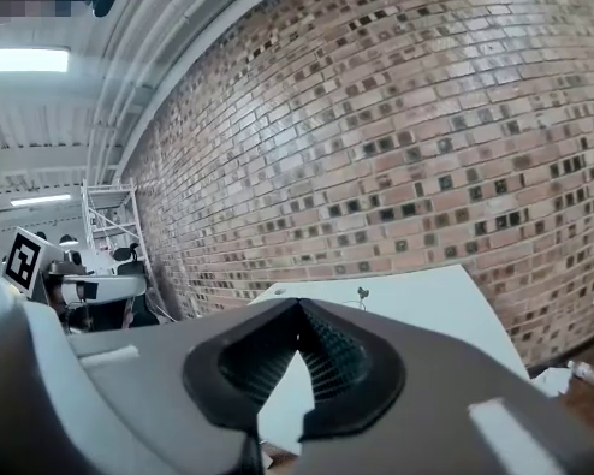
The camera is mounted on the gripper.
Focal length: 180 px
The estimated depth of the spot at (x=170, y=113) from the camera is 1111 millimeters.
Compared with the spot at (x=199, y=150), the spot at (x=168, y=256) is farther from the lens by 540 millimeters.
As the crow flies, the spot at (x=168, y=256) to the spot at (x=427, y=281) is 1929 millimeters.
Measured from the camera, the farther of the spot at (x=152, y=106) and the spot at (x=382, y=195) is the spot at (x=152, y=106).
